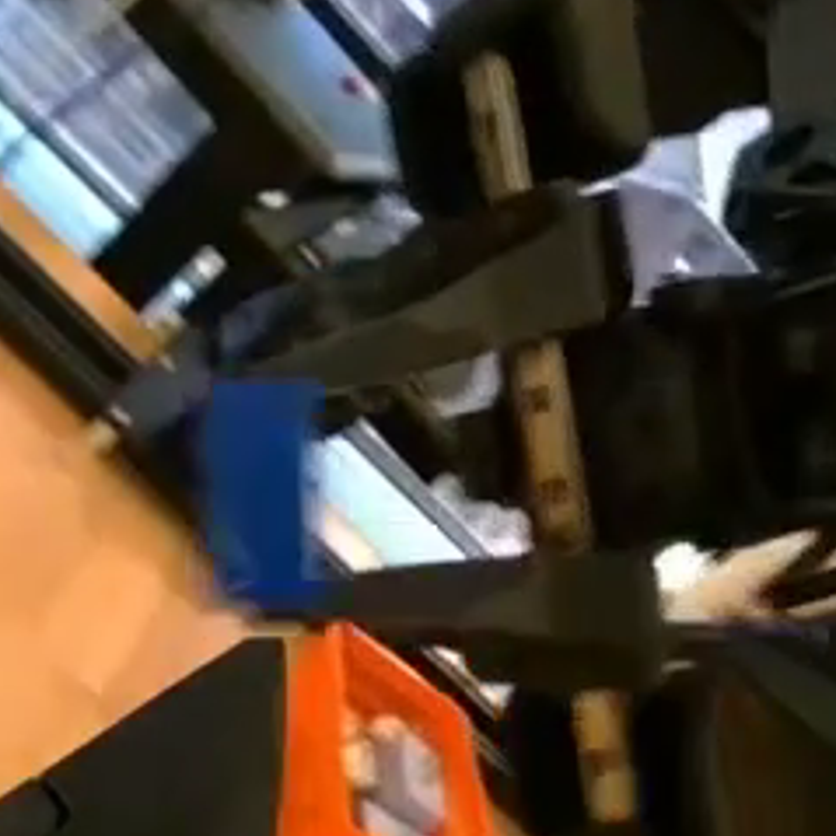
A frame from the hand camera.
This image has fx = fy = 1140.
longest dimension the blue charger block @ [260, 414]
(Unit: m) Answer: about 0.037 meters
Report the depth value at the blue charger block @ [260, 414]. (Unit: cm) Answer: about 17.8 centimeters
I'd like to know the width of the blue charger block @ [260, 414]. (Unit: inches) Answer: about 0.7 inches
